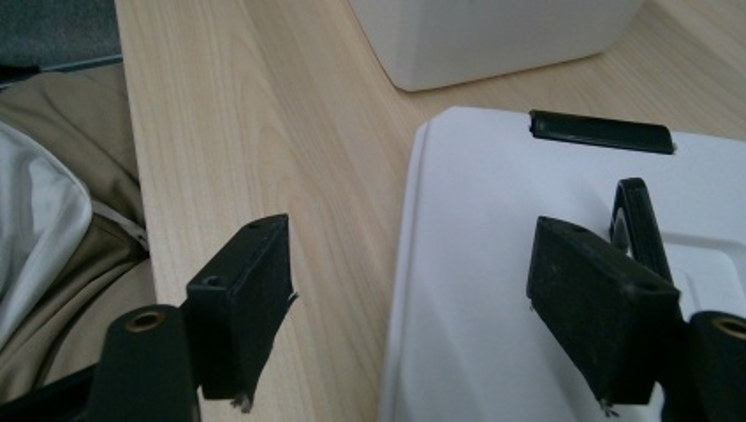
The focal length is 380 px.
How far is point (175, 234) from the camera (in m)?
0.183
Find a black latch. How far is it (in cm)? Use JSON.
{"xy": [604, 132], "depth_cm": 18.2}
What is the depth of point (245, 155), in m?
0.208
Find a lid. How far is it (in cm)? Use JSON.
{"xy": [491, 264], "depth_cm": 15.2}
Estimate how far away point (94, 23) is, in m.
1.198
